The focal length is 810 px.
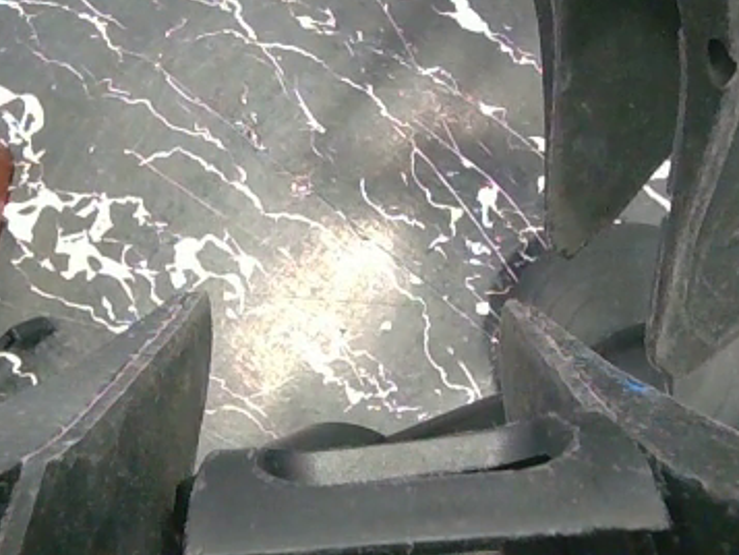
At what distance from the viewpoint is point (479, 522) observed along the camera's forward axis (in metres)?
0.08

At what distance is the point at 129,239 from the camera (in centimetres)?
39.8

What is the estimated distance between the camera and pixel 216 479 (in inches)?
3.49

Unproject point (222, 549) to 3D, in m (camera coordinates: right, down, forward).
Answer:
(-0.014, 0.026, 0.081)

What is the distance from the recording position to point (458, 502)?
84mm

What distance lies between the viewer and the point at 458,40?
16.57 inches

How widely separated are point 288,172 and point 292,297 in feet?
0.20

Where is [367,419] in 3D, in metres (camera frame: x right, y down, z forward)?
(-0.001, 0.067, 0.395)

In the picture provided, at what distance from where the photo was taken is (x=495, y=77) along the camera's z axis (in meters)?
0.42

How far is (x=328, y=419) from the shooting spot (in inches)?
15.52

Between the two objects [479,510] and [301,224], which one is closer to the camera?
[479,510]

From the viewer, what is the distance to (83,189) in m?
0.40

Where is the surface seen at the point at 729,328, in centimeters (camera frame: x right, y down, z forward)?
(8.4, 1.2, 19.1)

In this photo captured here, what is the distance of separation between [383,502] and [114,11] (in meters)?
0.39

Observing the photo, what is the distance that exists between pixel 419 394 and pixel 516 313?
26.6 centimetres

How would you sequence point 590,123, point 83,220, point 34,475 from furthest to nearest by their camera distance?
point 83,220 → point 590,123 → point 34,475

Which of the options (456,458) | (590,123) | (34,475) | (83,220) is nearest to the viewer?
(34,475)

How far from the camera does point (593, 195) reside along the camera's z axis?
24.4 cm

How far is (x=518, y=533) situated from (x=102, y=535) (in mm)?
43

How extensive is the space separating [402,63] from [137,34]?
0.454ft

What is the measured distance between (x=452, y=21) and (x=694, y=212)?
0.28 meters

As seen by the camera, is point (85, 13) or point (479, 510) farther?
point (85, 13)

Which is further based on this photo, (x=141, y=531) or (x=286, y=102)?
(x=286, y=102)
